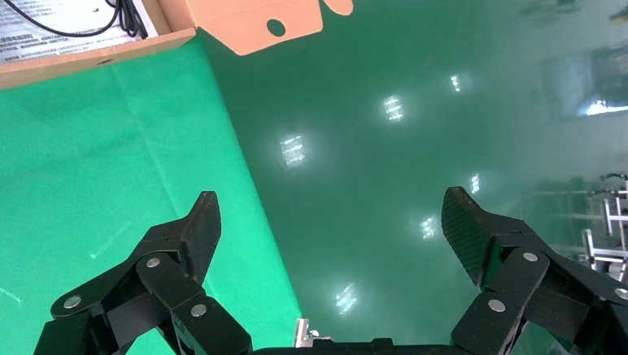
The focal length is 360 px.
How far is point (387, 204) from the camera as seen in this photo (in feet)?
2.063

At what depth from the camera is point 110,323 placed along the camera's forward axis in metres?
0.089

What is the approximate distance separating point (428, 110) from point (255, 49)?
381 mm

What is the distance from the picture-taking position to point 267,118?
1.567 ft

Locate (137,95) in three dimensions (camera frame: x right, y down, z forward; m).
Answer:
(-0.189, -0.088, 0.375)

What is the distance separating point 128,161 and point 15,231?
0.113 meters

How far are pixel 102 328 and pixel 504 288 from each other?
0.100m

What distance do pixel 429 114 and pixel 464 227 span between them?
1.973 ft

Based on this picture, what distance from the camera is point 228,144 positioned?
441 millimetres

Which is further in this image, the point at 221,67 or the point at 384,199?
the point at 384,199

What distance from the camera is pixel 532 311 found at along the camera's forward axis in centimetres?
10.1

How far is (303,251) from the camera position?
50.9cm

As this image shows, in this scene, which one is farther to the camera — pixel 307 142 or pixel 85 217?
pixel 307 142

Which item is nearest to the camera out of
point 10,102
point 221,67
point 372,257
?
point 10,102

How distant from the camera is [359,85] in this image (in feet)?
1.910

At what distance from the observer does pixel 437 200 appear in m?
0.721

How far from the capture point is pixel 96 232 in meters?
0.345

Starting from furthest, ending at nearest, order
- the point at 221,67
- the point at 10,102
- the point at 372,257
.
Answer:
the point at 372,257 → the point at 221,67 → the point at 10,102

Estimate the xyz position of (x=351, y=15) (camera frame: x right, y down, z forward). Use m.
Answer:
(0.060, -0.257, 0.566)

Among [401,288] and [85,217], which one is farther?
[401,288]

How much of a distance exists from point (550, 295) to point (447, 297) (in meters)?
0.727

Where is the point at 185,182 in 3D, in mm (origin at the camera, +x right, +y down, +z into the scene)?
(-147, 6, 405)

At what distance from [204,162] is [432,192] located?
46.7cm
